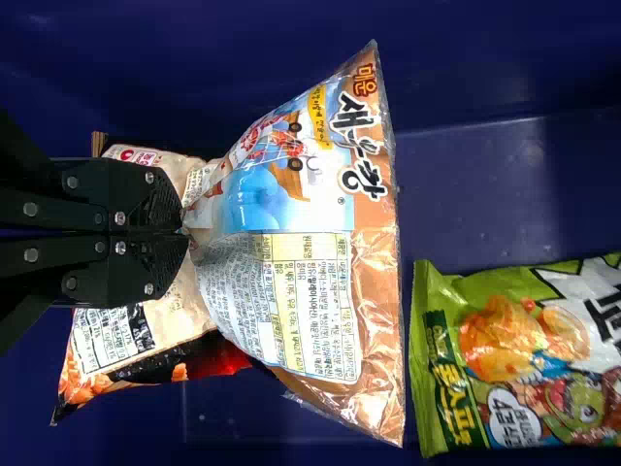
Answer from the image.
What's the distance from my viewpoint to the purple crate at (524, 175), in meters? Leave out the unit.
0.259
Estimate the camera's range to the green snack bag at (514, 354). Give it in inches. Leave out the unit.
8.3
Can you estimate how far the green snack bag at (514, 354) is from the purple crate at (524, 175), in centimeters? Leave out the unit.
12.1
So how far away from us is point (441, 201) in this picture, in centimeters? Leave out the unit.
26.6
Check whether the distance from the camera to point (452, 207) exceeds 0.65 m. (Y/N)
N
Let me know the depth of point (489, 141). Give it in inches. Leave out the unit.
10.4
